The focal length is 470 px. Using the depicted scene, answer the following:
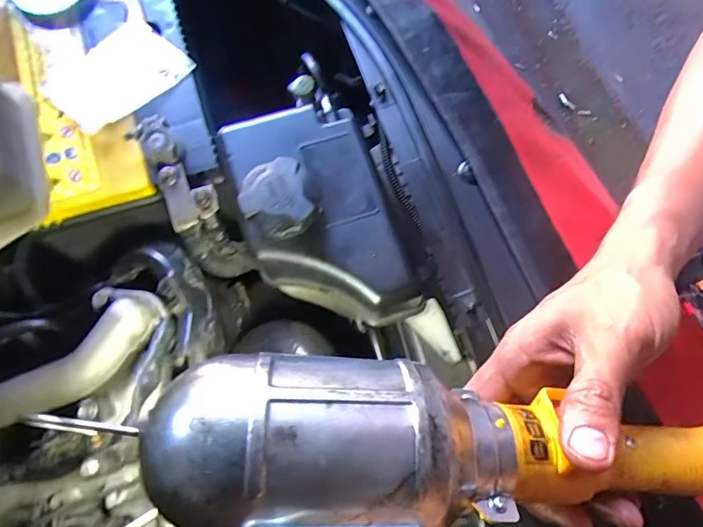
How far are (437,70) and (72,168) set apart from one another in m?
0.298

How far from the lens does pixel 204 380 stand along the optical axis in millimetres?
206

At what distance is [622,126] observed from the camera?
1.637 meters

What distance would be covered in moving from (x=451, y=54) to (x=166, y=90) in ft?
0.798

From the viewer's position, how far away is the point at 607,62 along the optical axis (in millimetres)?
1764

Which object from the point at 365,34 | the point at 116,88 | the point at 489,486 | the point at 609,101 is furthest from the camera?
the point at 609,101

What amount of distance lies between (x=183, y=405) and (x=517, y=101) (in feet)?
1.024

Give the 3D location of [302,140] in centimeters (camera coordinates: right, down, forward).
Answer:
(-3.5, -8.7, 33.4)

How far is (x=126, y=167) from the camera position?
37.6cm

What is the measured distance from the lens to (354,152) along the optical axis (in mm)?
335

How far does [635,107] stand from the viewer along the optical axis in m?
1.665

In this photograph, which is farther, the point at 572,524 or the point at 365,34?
the point at 365,34

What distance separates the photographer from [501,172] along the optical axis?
331mm

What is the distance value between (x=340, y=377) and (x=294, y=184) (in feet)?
0.467

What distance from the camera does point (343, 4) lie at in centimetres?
36.6

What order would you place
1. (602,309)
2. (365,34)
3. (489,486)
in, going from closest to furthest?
(489,486)
(602,309)
(365,34)

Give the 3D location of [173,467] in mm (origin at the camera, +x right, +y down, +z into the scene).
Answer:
(-66, 76, 176)

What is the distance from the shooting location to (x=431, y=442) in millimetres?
185

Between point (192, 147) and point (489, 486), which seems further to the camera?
point (192, 147)

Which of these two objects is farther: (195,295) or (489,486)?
(195,295)

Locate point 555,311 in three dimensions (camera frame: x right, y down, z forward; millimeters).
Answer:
(104, 24, 241)

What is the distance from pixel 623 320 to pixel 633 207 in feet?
0.325
